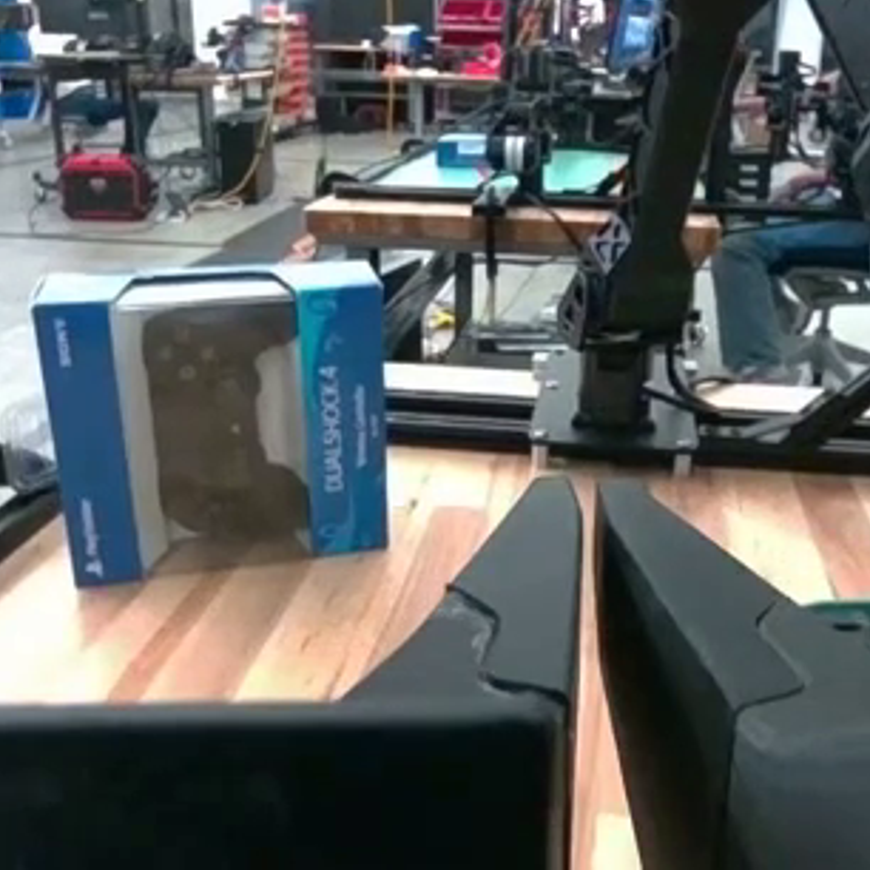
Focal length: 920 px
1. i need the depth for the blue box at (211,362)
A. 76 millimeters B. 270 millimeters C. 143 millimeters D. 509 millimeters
D
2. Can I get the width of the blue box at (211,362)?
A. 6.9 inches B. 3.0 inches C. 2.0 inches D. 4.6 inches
A
